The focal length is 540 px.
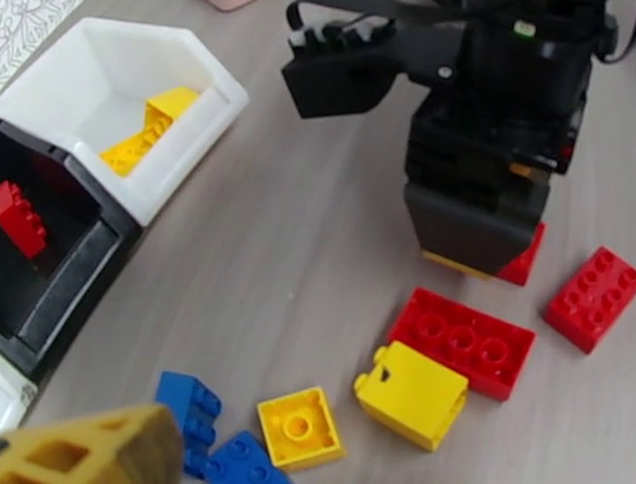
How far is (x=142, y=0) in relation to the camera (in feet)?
1.860

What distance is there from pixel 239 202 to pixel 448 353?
0.558ft

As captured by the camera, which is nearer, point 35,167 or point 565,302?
point 565,302

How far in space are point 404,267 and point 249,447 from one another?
5.12 inches

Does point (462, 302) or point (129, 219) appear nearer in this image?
point (462, 302)

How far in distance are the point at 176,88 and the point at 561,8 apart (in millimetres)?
284

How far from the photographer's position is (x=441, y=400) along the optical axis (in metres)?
0.215

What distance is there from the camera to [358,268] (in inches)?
11.69

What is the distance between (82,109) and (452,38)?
0.344 metres

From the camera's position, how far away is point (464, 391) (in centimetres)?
21.9

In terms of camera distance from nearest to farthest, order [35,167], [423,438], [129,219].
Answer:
[423,438], [129,219], [35,167]

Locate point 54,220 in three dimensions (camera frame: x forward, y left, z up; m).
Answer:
(0.367, 0.204, 0.011)

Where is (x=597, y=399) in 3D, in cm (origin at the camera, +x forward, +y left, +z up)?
(22.4, -13.2, -8.0)

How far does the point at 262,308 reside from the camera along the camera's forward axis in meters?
0.295

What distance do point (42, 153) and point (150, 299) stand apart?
0.113 meters

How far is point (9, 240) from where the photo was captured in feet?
1.208

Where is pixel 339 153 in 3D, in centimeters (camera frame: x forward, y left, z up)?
(35.0, -1.4, 5.8)

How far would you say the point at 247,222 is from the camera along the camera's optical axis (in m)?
0.332

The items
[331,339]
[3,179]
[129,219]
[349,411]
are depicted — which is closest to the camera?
[349,411]

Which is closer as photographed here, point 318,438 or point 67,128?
point 318,438

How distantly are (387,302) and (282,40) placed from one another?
27.0 centimetres

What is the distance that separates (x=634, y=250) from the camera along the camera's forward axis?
26.3cm

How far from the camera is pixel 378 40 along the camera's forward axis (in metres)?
0.218
